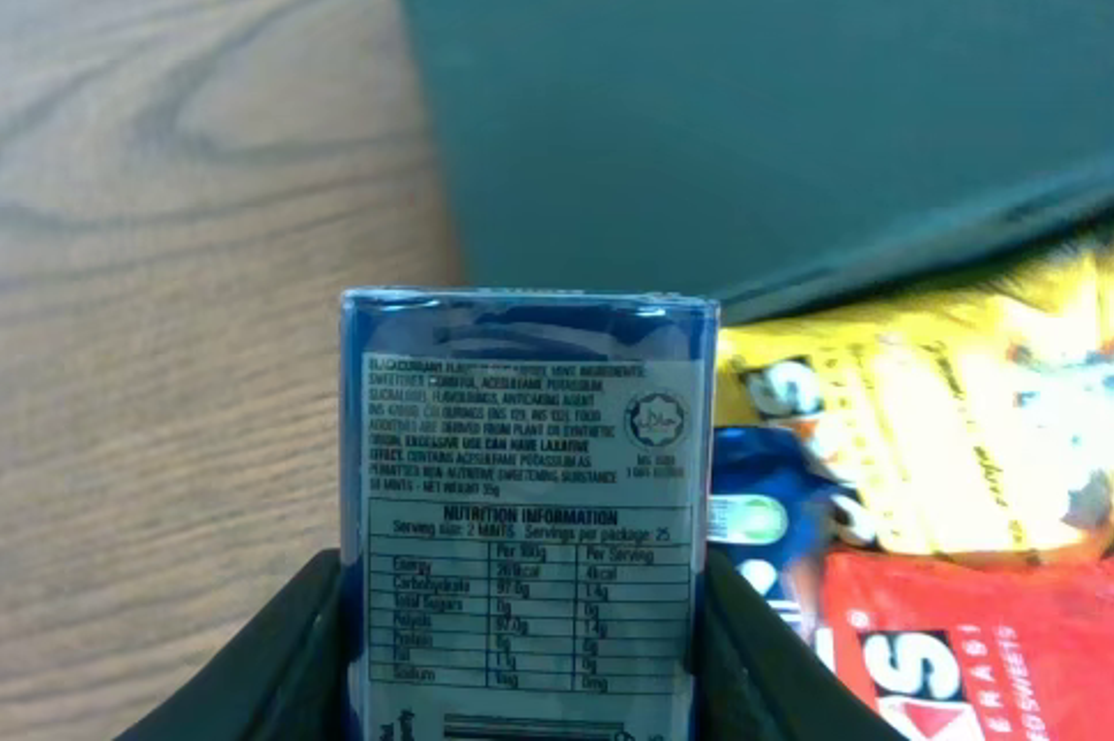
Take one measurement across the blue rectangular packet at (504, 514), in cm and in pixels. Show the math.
Actual size ≈ 3.4 cm
Endpoints: (344, 514), (703, 514)
Apparent size = 703 − 344 = 359 px
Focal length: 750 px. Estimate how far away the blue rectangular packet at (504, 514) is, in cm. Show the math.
Distance = focal length × actual size / apparent size = 750 × 3.4 / 359 = 7.1 cm
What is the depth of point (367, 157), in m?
0.270
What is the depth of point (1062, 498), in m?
0.174
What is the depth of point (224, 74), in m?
0.283
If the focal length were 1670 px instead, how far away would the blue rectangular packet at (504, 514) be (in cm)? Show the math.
Distance = focal length × actual size / apparent size = 1670 × 3.4 / 359 = 15.8 cm
